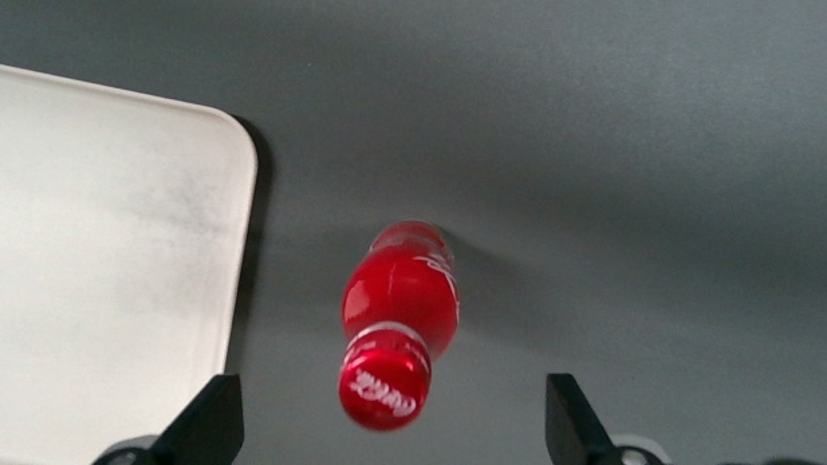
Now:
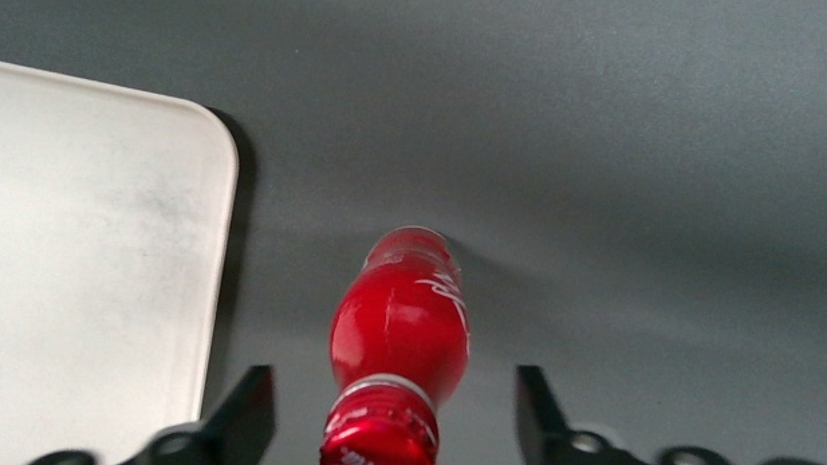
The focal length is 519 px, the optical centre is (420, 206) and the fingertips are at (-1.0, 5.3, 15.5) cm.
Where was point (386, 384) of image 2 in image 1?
[390, 328]
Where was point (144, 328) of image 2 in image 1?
[171, 311]
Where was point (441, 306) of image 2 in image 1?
[435, 277]
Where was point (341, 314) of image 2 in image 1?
[351, 286]
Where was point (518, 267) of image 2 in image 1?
[506, 255]
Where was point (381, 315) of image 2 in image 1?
[385, 282]
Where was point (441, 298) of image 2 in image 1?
[435, 271]
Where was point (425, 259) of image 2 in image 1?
[422, 243]
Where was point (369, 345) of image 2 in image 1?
[375, 302]
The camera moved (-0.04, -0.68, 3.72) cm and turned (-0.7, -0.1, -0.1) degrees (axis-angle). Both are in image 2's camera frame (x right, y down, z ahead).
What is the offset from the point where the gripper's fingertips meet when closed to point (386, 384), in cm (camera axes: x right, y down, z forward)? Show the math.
Match in image 1: (390, 328)
Lens distortion: small
Corrected for the turn = (390, 328) rotated by (0.7, 0.1, 0.1) degrees = (391, 321)
Disparity in y = 321 - 384 = -63 px
Pixels from centre = 321 - 206 = 115 px
Depth = (focal length · move down - pixels from centre · move ahead) / disparity = (519 · (-0.68) - 115 · 3.72) / (-63) = (-352.92 - 427.8) / (-63) = -780.72 / (-63) = 12.4 cm
Right of the camera = (x - centre x) · depth / focal length = (386 - 420) · 12.4 / 519 = -0.8 cm
Down from the camera = (y - centre y) · depth / focal length = (384 - 206) · 12.4 / 519 = 4.3 cm
Offset = (right, down, depth) - fingertips = (-0.8, 4.3, 12.4) - (-1.0, 5.3, 15.5) = (0.2, -1.0, -3.1) cm
Between the fingers? maybe
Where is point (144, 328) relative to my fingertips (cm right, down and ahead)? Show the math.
Match in image 1: (171, 311)
Lens distortion: small
Corrected for the turn = (171, 311) rotated by (0.7, 0.1, 0.1) degrees = (173, 304)
Disparity in x = 173 - 144 = 29 px
Pixels from centre = 173 - 420 = -247 px
Depth = (focal length · move right - pixels from centre · move ahead) / disparity = (519 · (-0.04) - (-247) · 3.72) / 29 = (-20.76 - (-918.84)) / 29 = 898.08 / 29 = 31.0 cm
Right of the camera ≈ -16.7 cm
Down from the camera ≈ 7.4 cm
Offset = (right, down, depth) - fingertips = (-16.7, 7.4, 31.0) - (-1.0, 5.3, 15.5) = (-15.7, 2.1, 15.5) cm
Between the fingers? no
